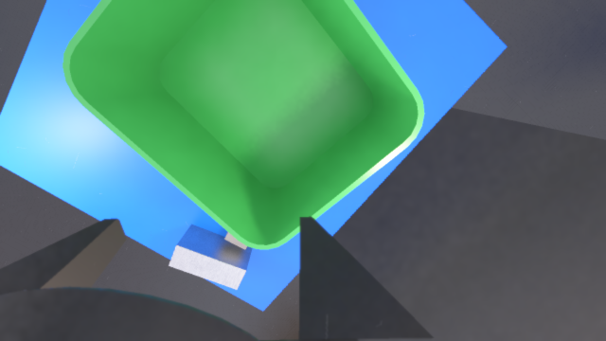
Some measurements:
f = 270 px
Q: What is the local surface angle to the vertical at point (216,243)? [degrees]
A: 0
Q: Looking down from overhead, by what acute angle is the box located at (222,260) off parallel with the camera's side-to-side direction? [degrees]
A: 26
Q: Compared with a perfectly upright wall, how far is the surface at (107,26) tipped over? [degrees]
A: 0
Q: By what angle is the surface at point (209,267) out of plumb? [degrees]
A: 90
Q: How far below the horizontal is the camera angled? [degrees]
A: 71
